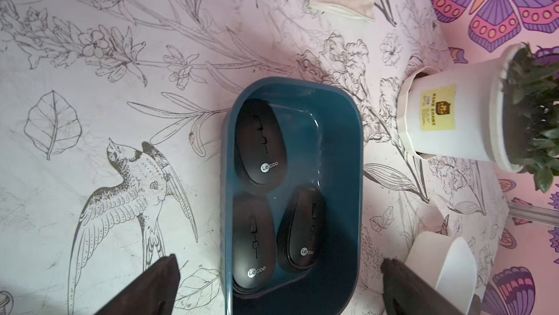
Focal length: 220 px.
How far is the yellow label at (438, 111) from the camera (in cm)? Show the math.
Real size ≈ 6.2 cm
Endpoints: (438, 88), (438, 130)
Size in pixels = 130 - 88 = 42 px
Depth = focal length · real size / size in pixels = 220 · 6.2 / 42 = 32.5 cm
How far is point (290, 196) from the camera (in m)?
0.29
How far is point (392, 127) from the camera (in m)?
0.40
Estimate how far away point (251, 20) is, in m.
0.25
